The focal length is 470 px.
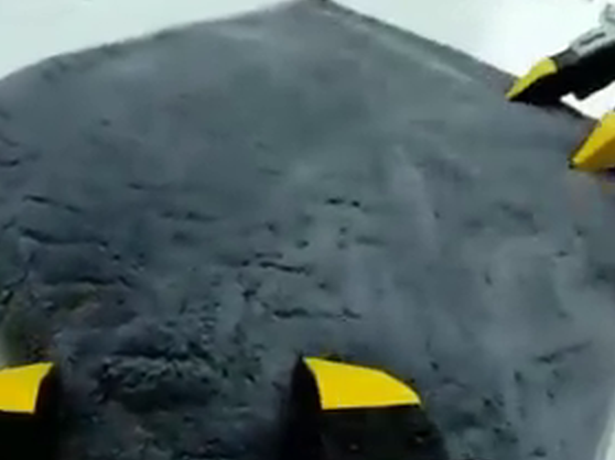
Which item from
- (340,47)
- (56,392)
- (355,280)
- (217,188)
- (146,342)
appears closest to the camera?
(56,392)

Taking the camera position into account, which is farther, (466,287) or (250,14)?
(250,14)

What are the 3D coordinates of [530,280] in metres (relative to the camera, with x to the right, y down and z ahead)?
(0.089, 0.022, 0.169)

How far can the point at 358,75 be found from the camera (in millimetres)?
289

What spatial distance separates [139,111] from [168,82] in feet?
0.122

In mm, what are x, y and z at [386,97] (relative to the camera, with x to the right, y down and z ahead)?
(50, -76, 270)

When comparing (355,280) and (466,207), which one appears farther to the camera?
(466,207)

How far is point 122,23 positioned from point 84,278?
30.1 cm

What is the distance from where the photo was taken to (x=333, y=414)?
91 millimetres

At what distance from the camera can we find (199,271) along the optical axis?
0.146 metres

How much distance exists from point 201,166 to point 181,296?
72 mm

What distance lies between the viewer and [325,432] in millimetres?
85

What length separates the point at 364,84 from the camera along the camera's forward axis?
27.9 cm

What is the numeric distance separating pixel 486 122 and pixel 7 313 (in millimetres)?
267

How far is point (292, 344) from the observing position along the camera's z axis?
0.431ft

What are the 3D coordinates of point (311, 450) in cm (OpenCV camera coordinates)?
(0.3, 4.2, 8.4)

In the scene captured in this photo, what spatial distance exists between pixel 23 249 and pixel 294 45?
241mm

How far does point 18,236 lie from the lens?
14.3 centimetres

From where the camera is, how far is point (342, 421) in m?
0.088

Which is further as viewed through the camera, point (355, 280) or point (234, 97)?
point (234, 97)

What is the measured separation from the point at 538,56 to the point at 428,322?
448 mm

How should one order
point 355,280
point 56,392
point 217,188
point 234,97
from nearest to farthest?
point 56,392 < point 355,280 < point 217,188 < point 234,97

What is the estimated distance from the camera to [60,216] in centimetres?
15.5
